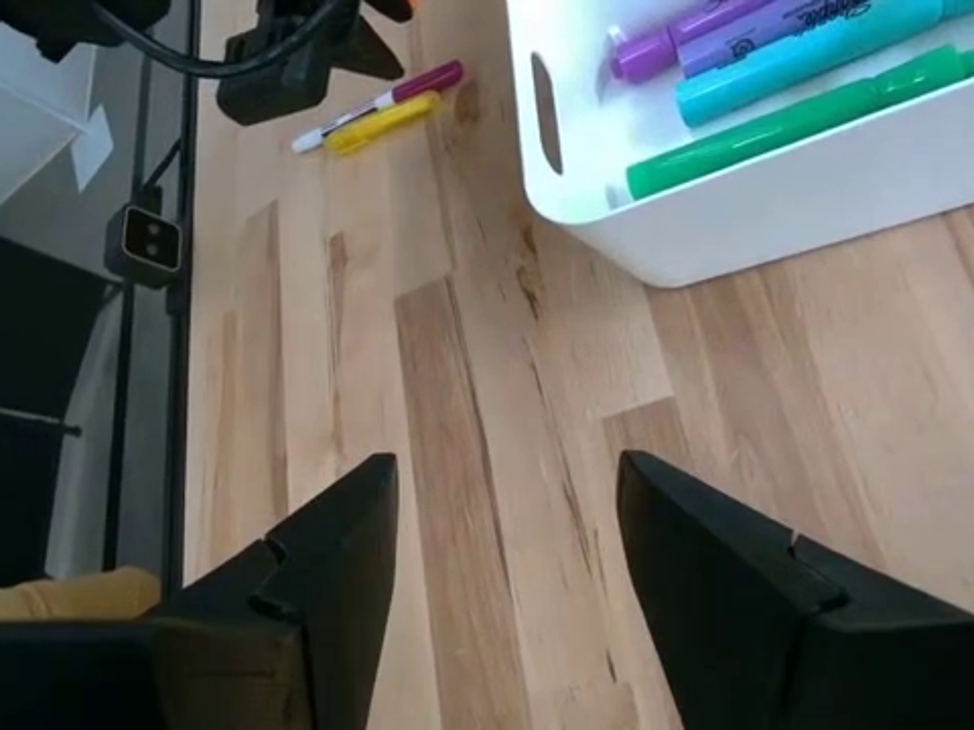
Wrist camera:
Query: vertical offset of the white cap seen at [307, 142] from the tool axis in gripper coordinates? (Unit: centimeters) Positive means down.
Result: -4
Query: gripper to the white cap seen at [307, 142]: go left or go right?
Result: left
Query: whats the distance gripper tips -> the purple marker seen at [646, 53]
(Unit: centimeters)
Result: 25
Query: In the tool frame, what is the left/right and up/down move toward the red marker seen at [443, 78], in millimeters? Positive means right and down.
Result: (-17, -77)
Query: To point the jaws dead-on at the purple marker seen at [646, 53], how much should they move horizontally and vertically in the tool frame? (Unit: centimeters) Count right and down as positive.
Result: (7, -8)
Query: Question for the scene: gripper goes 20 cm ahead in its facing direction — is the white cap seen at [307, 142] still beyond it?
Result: yep
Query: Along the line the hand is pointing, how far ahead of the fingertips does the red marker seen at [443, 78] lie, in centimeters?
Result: 32
